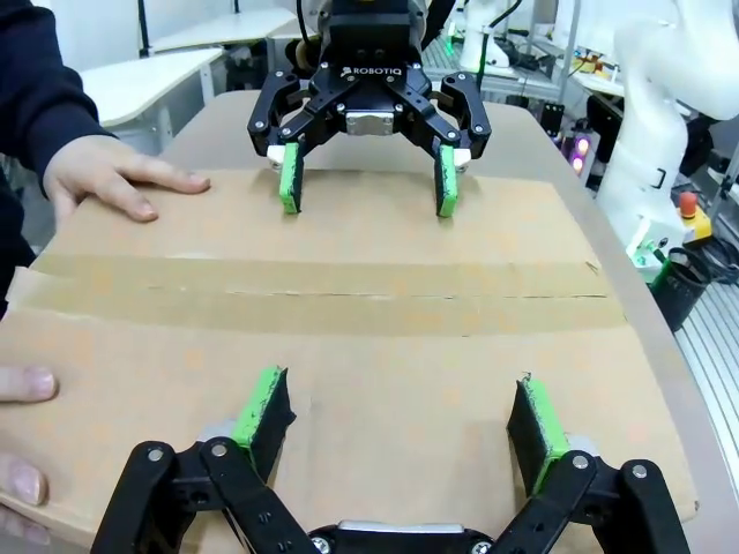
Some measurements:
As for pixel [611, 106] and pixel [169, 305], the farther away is pixel [611, 106].
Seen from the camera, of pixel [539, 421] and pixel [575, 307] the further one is pixel [575, 307].
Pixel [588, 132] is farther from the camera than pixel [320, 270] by 159.9 cm.
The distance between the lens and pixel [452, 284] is 20.6 cm.
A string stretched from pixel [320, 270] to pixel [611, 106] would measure 196.0 cm.
